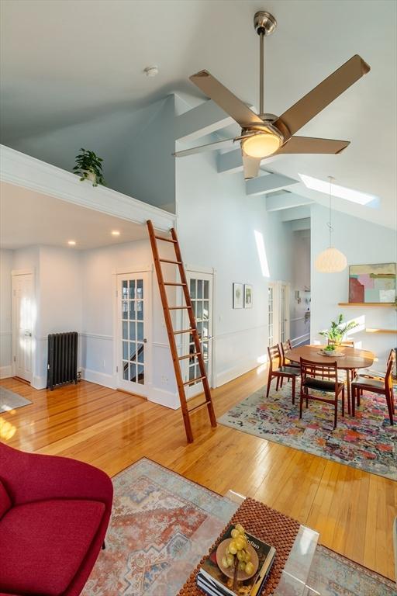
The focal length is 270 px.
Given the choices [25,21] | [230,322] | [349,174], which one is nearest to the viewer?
[25,21]

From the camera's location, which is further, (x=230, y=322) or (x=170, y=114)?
(x=230, y=322)

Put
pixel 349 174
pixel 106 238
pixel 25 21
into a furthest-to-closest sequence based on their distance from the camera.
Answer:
pixel 106 238 → pixel 349 174 → pixel 25 21

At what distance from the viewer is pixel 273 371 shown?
434 cm

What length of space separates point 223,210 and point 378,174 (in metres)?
2.49

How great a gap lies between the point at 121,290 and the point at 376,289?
17.0 ft

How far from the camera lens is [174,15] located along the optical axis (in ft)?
7.06

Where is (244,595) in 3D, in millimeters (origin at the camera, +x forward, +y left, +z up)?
(1144, -194, -1253)

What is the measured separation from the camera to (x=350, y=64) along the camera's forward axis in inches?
48.3

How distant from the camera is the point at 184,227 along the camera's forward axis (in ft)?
13.2

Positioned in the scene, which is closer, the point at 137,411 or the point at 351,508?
the point at 351,508

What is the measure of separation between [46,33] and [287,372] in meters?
4.61

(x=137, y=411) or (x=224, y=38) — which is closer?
(x=224, y=38)

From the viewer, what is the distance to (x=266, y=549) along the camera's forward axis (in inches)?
53.1

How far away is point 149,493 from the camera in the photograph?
7.27 ft

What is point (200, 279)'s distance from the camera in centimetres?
443

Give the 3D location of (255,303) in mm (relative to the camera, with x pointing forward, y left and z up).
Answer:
(6105, -1282, -113)

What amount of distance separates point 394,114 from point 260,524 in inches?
114

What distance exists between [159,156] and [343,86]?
312 cm

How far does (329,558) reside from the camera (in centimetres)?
169

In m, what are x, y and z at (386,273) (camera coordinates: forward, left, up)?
(5.63, -3.90, 0.51)

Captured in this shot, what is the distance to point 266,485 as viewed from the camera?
7.64 ft

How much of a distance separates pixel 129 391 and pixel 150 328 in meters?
1.22
